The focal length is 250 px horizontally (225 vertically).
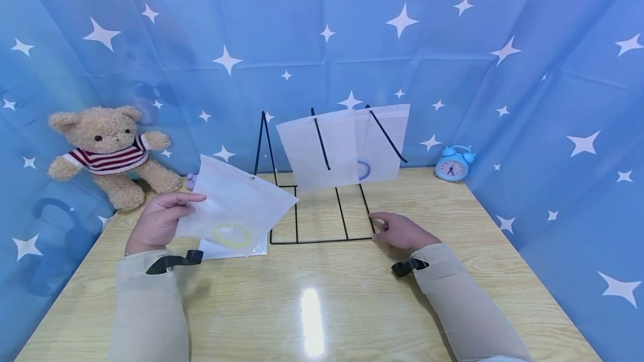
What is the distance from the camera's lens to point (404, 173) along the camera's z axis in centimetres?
79.4

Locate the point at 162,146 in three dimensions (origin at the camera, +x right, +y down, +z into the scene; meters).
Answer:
(-0.427, -0.103, 0.641)

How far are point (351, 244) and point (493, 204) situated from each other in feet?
1.370

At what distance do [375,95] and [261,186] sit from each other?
0.422 metres

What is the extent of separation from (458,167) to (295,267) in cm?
56.2

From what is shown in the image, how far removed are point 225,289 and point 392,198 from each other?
493 millimetres

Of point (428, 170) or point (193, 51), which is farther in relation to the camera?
point (428, 170)

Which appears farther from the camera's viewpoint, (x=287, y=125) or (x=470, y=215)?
(x=470, y=215)

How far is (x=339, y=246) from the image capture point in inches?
22.89

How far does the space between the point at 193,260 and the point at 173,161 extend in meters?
0.414

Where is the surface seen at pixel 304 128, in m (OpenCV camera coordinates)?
(-0.037, -0.119, 0.496)

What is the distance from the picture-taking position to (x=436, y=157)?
780 mm

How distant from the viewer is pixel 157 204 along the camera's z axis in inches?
15.96

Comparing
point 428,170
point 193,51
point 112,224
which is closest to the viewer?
point 193,51

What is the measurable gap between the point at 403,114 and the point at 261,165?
403 millimetres

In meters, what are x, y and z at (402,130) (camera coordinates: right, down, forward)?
(0.176, -0.124, 0.546)

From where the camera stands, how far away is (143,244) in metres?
0.382

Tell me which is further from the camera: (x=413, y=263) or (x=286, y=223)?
(x=286, y=223)

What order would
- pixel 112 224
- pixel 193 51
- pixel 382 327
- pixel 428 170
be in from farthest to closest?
pixel 428 170 > pixel 112 224 > pixel 193 51 > pixel 382 327

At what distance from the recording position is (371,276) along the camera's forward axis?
0.528 metres

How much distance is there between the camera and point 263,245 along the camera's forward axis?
0.565 m

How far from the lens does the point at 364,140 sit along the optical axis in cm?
56.9

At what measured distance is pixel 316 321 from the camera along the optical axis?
1.491ft
